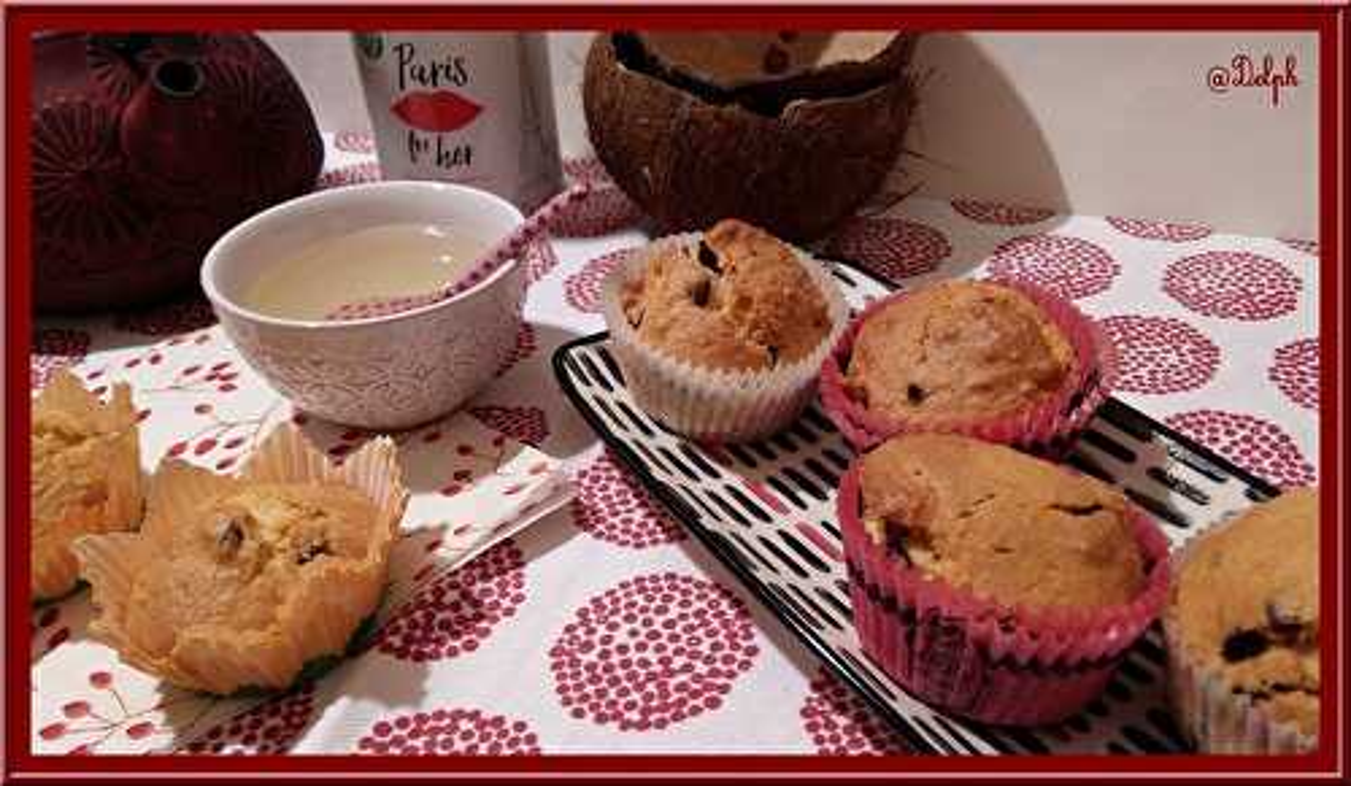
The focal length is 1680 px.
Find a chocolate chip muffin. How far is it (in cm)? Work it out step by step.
Position in the image: (995, 576)
Edge pixels: (836, 501), (1138, 638)
Size in pixels = √((1138 - 836)² + (638 - 501)²) = 332 px
Real size ≈ 8.0 cm
Depth = focal length × real size / size in pixels = 1680 × 8.0 / 332 = 40.5 cm
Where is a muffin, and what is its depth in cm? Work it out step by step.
Position in the image: (249, 565)
Edge pixels: (95, 636), (406, 495)
Size in pixels = √((406 - 95)² + (636 - 495)²) = 341 px
Real size ≈ 8.6 cm
Depth = focal length × real size / size in pixels = 1680 × 8.6 / 341 = 42.4 cm
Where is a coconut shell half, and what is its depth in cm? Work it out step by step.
Position in the image: (747, 131)
Edge pixels: (587, 122), (903, 141)
Size in pixels = √((903 - 587)² + (141 - 122)²) = 317 px
Real size ≈ 10.6 cm
Depth = focal length × real size / size in pixels = 1680 × 10.6 / 317 = 56.2 cm
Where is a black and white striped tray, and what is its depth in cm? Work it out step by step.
Position in the image: (809, 552)
Edge pixels: (566, 390), (1160, 638)
Size in pixels = √((1160 - 566)² + (638 - 390)²) = 644 px
Real size ≈ 17.8 cm
Depth = focal length × real size / size in pixels = 1680 × 17.8 / 644 = 46.4 cm
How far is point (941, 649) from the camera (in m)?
0.401
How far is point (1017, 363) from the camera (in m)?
0.460
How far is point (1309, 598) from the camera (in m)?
0.380
